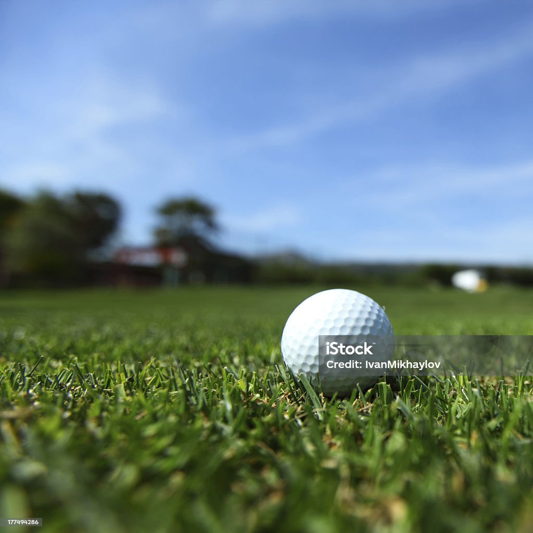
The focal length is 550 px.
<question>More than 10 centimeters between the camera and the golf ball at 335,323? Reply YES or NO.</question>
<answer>YES</answer>
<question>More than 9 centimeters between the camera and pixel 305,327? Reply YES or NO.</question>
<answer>YES</answer>
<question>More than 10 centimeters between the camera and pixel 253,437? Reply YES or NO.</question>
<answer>YES</answer>
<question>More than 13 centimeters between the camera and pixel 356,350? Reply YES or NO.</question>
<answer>YES</answer>
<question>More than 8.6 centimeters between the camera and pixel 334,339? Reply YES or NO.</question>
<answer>YES</answer>
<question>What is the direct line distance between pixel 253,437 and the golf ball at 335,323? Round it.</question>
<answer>2 inches</answer>
